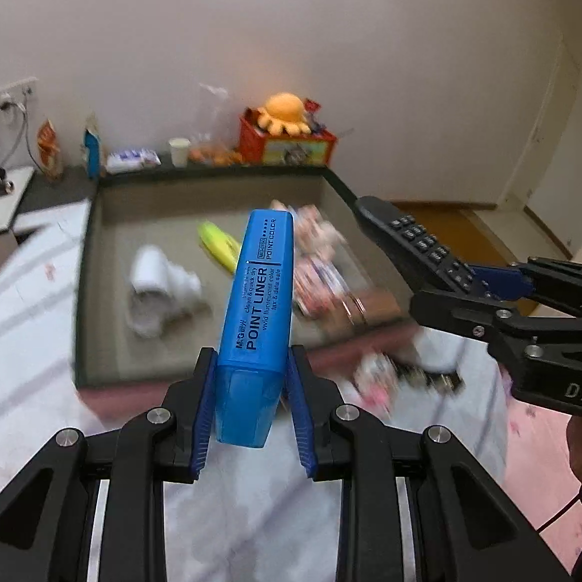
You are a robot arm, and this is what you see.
the blue highlighter at (258, 308) grasp width (inches): 1.0
farthest of the yellow highlighter at (218, 243) and the storage box at (336, 183): storage box
the white plug adapter at (156, 293) depth from viewpoint (inches): 8.6
direct distance the white plug adapter at (156, 293)–the striped bedsheet at (21, 323) (inches): 5.6
